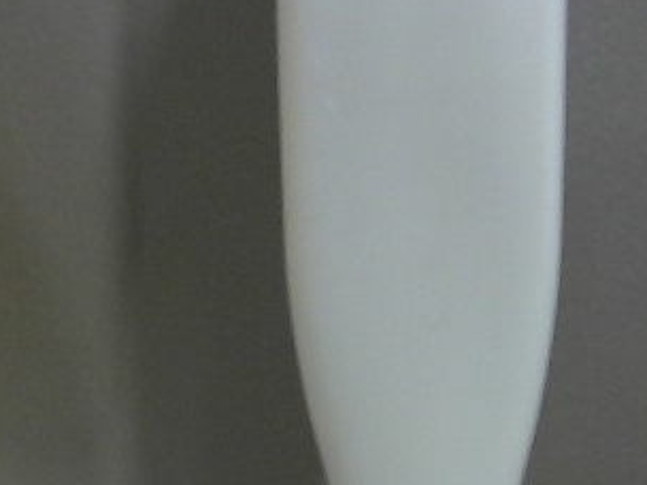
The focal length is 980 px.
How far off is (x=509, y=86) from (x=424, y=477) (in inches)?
2.12

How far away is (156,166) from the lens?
215 millimetres

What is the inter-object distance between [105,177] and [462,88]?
0.353 feet

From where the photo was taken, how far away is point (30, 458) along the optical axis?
0.21 metres

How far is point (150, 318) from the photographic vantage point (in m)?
0.22

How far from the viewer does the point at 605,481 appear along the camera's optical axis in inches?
8.87

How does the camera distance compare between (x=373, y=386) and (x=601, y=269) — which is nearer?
(x=373, y=386)

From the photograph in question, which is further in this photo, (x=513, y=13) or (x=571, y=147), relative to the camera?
(x=571, y=147)

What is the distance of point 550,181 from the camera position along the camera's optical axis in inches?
5.35

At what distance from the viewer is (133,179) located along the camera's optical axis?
21.5 cm

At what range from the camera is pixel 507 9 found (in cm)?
13.0

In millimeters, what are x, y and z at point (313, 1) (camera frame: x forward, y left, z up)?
(132, 1, 32)

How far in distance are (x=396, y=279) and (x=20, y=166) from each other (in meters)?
0.11

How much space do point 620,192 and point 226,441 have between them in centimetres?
10.6

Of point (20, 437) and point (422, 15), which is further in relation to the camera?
point (20, 437)

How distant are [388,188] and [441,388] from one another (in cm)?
2.8

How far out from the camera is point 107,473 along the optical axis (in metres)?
0.22

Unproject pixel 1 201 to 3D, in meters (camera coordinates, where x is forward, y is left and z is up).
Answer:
(0.213, 0.069, 0.009)

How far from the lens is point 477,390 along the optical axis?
0.434 ft

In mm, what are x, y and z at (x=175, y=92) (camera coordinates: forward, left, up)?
(215, 32, 33)
